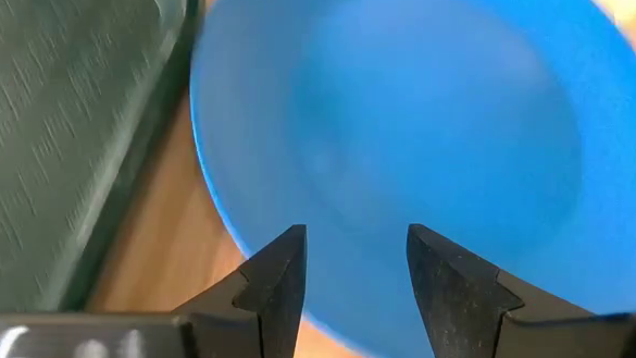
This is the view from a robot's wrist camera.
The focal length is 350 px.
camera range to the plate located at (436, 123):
17.7 cm.
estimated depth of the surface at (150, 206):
14.3 cm.
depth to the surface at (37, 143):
14.2 cm.
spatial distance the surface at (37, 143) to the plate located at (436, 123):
17.6 cm.
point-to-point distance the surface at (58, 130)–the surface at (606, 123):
26.5 cm.
